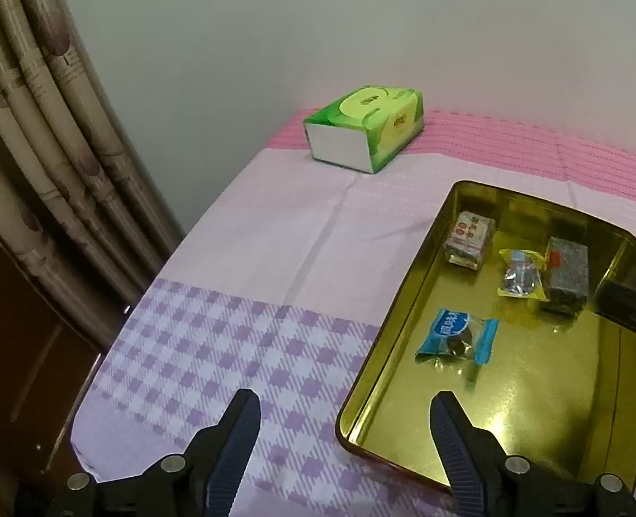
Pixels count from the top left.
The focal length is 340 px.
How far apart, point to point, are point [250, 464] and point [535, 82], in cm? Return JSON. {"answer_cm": 56.2}
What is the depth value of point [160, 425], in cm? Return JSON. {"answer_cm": 23.1}
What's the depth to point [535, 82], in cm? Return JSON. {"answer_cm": 37.6}
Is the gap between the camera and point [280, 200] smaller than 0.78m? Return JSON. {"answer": true}
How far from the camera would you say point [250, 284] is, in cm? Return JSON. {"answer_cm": 30.9}
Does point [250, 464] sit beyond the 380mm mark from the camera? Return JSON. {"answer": false}
